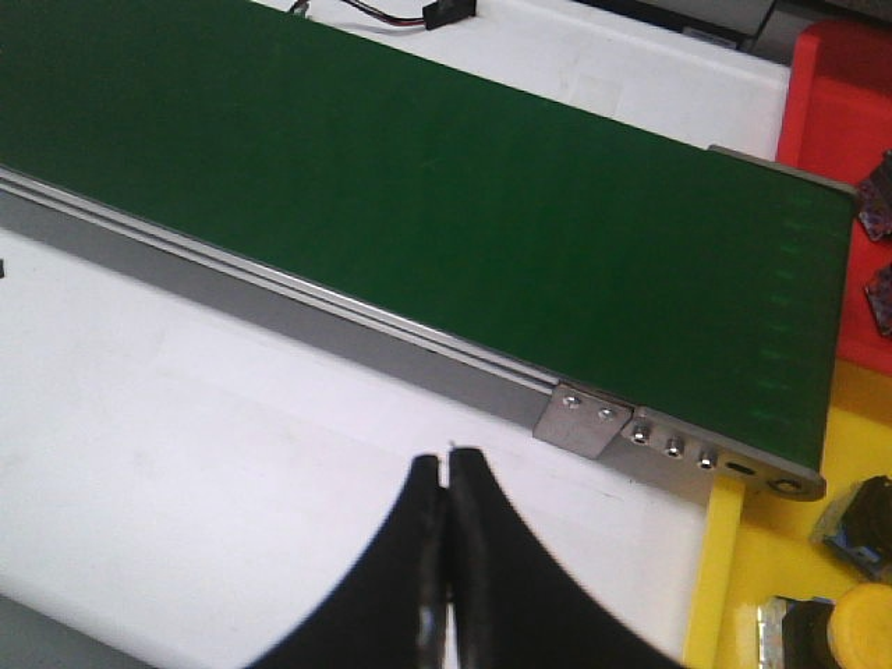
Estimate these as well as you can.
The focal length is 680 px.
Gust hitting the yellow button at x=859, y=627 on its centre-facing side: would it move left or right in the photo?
Right
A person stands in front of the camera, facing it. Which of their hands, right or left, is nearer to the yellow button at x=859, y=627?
Left
